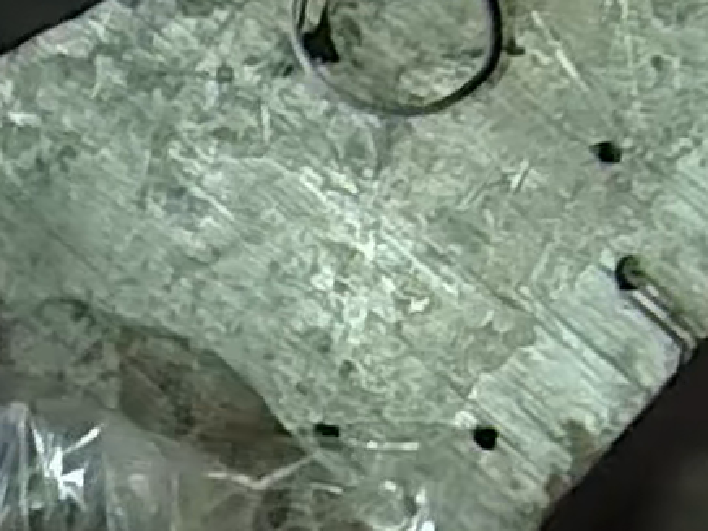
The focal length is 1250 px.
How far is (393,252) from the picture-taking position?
0.955 ft

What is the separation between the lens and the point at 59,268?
305mm

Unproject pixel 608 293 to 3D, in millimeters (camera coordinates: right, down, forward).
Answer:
(58, 6, 281)

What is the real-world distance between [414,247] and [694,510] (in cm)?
95.2

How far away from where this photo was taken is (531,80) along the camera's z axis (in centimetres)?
29.0

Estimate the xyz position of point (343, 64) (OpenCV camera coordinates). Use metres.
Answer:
(-0.002, -0.047, 0.298)

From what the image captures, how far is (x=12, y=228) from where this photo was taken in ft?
1.010

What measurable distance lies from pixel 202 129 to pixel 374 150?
42 millimetres

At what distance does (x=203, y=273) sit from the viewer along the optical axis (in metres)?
0.299

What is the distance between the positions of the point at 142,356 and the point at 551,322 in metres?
0.097

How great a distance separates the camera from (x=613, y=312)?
11.05 inches

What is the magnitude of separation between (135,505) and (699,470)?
3.254ft

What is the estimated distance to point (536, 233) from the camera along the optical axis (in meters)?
0.285

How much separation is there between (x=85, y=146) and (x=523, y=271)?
0.110 m

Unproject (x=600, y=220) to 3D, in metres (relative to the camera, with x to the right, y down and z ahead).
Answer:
(0.056, -0.010, 0.283)

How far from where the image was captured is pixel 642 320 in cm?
28.0

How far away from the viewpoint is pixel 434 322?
28.7 centimetres

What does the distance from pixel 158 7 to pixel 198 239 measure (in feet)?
0.189
